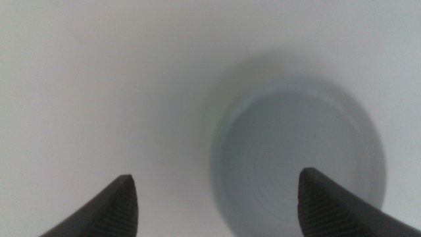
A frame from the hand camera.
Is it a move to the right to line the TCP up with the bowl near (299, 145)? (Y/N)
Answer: Y
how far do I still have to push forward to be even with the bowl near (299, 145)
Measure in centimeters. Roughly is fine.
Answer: 19 cm
